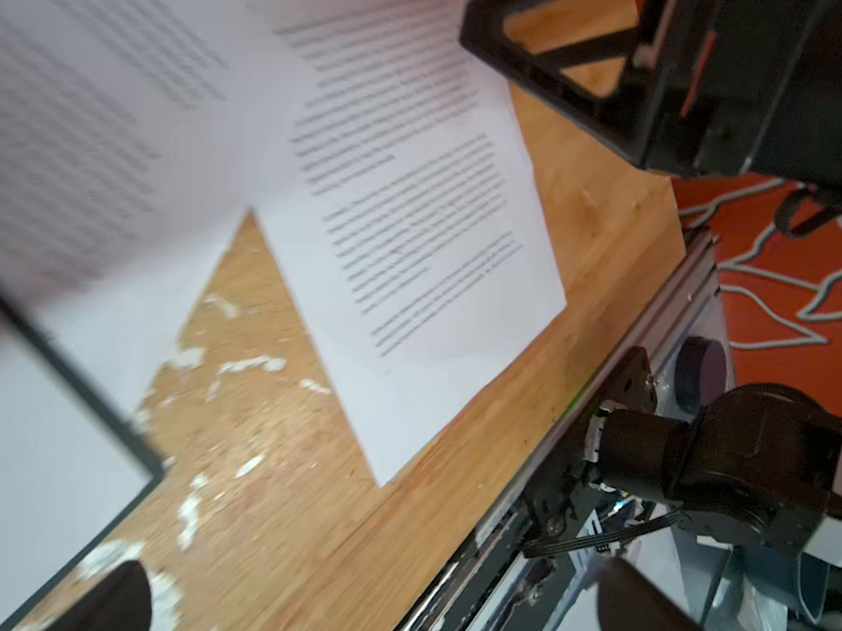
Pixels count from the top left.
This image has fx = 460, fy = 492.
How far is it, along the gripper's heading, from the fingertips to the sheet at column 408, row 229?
0.201 m
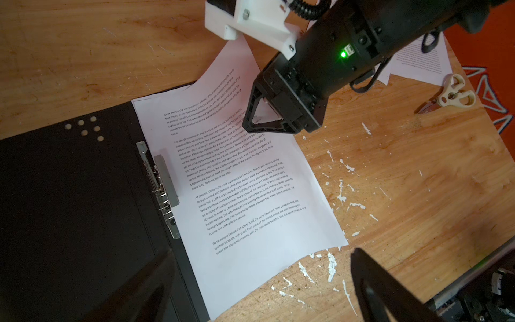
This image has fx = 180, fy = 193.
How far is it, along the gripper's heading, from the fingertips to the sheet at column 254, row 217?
0.144 m
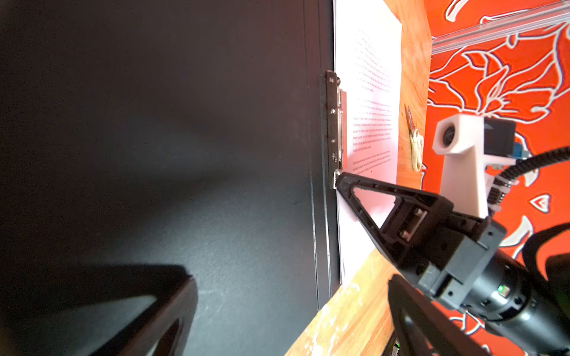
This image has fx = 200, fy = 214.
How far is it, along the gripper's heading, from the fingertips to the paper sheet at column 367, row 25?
0.210 m
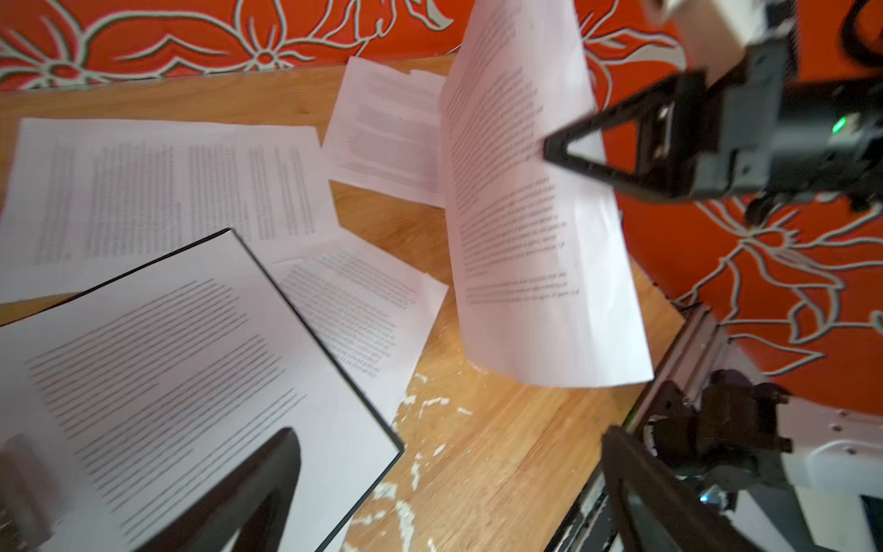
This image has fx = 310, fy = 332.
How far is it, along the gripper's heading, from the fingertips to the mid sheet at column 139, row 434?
0.112 m
